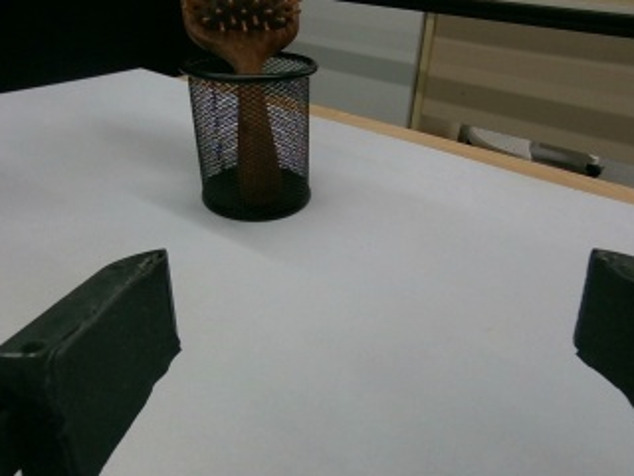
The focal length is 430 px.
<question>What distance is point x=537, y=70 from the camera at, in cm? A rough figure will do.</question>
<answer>about 123 cm</answer>
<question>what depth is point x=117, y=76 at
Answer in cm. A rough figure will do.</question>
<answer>about 62 cm</answer>
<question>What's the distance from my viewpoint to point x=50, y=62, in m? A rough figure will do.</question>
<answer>about 0.99 m</answer>
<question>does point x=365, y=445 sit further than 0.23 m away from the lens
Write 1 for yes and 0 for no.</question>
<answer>0</answer>
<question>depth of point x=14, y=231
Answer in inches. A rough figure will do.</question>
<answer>about 11 in</answer>
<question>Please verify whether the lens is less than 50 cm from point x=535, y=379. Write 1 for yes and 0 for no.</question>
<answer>1</answer>
